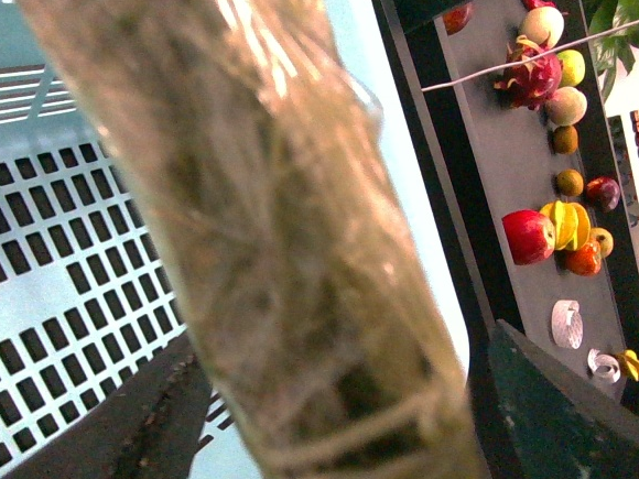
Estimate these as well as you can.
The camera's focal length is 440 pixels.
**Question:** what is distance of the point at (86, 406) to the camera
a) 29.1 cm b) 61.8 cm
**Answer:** a

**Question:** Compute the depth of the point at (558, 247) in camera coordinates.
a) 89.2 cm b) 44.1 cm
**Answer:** a

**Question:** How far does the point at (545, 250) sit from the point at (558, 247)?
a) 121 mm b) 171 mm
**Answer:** b

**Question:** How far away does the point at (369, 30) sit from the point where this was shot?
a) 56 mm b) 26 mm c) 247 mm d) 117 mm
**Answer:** c

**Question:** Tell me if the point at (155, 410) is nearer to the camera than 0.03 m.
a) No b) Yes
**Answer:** a

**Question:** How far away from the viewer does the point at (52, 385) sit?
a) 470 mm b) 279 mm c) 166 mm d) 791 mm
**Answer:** b

